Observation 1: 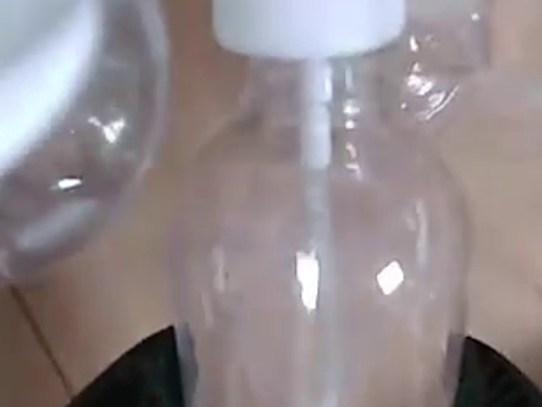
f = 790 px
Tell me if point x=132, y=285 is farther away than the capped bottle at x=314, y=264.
yes
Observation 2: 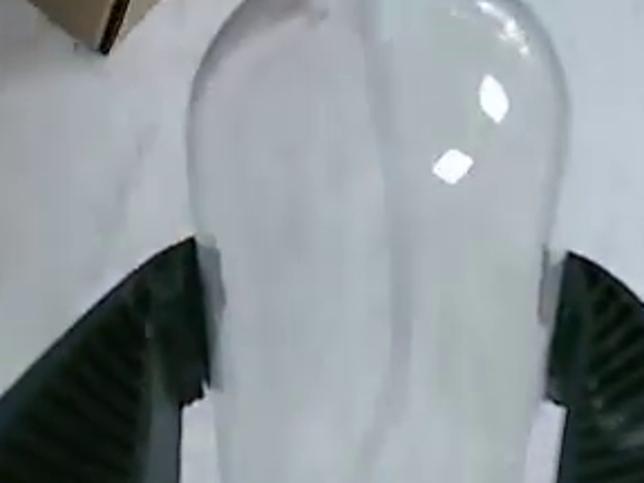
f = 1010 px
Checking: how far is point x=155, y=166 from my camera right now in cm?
approximately 29.3 cm
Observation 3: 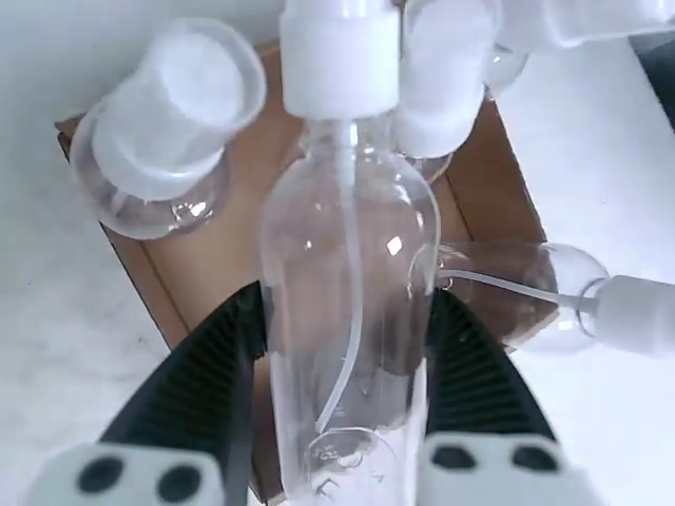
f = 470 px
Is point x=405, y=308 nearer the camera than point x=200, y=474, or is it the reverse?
point x=200, y=474
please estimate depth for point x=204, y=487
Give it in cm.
approximately 7.1 cm
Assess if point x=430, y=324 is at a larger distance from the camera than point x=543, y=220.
no
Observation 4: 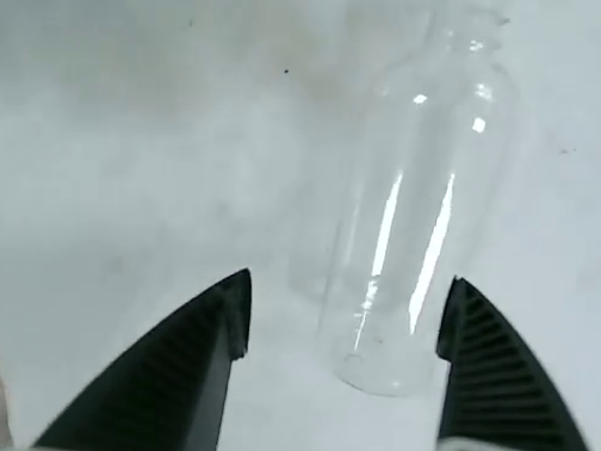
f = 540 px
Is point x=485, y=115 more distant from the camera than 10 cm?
yes
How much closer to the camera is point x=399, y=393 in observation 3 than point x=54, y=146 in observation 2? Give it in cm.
15.3 cm
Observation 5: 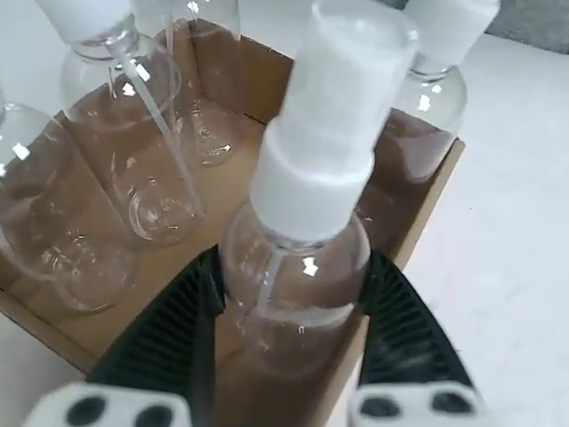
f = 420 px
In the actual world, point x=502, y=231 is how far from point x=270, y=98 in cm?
approximately 13.9 cm
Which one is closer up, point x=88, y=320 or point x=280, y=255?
point x=280, y=255
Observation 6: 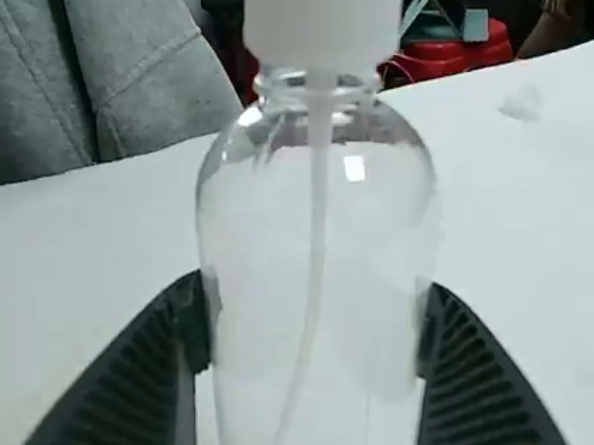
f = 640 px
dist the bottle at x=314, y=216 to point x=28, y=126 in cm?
approximately 28.5 cm
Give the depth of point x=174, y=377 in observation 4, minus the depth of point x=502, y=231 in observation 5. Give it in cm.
-11.3 cm
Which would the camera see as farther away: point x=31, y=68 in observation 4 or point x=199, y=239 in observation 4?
point x=199, y=239 in observation 4
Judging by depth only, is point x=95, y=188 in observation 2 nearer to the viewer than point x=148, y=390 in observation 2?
no
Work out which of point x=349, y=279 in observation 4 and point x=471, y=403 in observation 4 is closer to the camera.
point x=471, y=403 in observation 4
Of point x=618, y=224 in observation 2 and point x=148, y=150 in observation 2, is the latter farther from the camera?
no
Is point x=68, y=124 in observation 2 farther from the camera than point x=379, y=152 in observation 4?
yes
